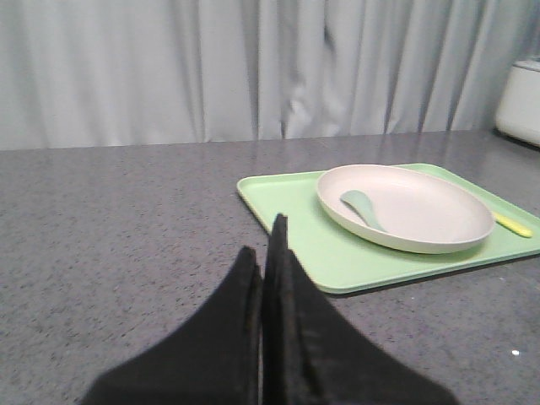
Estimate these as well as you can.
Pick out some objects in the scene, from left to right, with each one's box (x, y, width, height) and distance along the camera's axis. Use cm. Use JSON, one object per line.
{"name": "white curtain", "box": [0, 0, 537, 149], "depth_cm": 66.1}
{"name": "green cutting board", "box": [237, 164, 303, 130], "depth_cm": 45.3}
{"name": "white oval plate", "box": [317, 165, 177, 88], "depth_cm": 57.2}
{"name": "yellow knife", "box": [493, 212, 40, 26], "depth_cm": 56.0}

